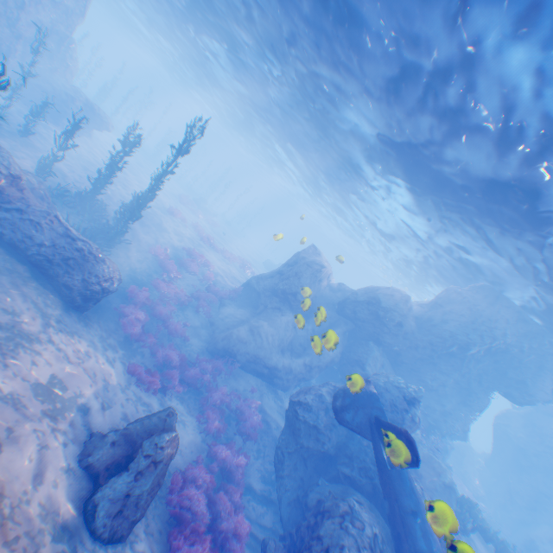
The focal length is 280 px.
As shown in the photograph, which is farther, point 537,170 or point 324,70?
point 324,70

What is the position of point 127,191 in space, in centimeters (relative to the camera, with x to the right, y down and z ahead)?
(-1203, -687, 2231)

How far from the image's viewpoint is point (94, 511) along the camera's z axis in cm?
549

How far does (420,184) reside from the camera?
47.0ft

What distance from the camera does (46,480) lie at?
5.17 meters

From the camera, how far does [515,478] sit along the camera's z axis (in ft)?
80.5

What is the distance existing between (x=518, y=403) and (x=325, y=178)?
23204 millimetres

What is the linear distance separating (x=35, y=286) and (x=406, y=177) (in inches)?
666

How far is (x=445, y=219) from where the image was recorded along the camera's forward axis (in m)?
15.4

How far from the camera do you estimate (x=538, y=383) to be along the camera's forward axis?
59.8 feet

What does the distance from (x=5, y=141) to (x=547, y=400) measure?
37214 millimetres

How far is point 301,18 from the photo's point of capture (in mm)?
10820

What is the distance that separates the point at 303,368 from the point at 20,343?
42.7ft

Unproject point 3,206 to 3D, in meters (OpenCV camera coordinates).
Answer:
(-9.11, -2.32, 9.24)

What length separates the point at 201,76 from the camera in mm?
32156

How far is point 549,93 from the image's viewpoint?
6.45m

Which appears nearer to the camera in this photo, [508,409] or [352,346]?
[352,346]

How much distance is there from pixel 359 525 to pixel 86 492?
707cm

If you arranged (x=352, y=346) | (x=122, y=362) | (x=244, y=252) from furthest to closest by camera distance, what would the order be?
1. (x=244, y=252)
2. (x=352, y=346)
3. (x=122, y=362)

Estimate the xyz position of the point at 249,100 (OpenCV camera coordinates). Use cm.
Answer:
(-251, -1622, 2550)

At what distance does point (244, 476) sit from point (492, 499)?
93.4ft

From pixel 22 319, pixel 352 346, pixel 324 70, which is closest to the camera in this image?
pixel 22 319
